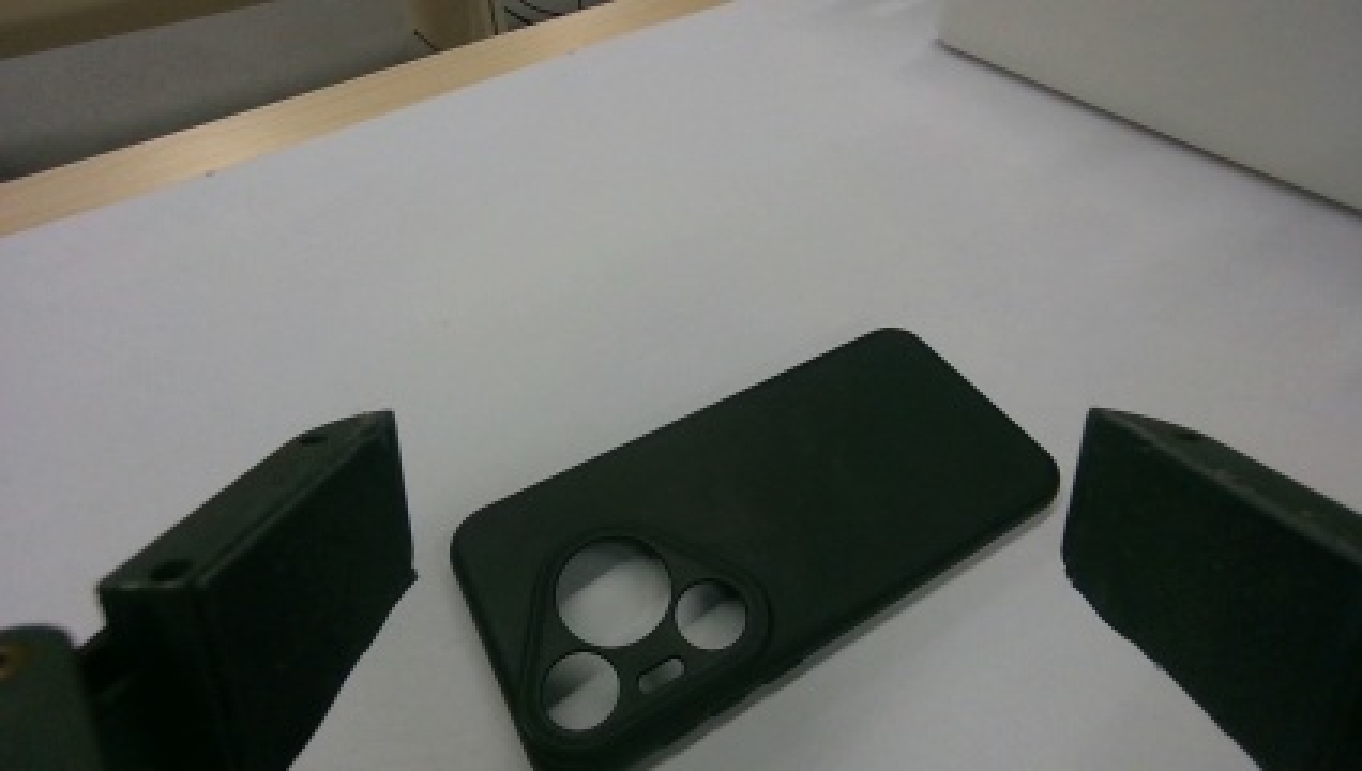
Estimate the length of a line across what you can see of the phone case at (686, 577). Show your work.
Actual size ~ 16.5 cm
Edge pixels: (494, 664), (1018, 428)
Apparent size = sqrt((1018 - 494)**2 + (664 - 428)**2) = 575 px
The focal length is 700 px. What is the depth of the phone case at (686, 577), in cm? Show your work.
Depth = focal length * actual size / apparent size = 700 * 16.5 / 575 = 20.1 cm
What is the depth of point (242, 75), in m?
1.718
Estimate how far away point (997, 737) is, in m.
0.163
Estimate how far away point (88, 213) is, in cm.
28.6
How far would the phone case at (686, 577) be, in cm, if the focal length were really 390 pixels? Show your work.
Depth = focal length * actual size / apparent size = 390 * 16.5 / 575 = 11.2 cm
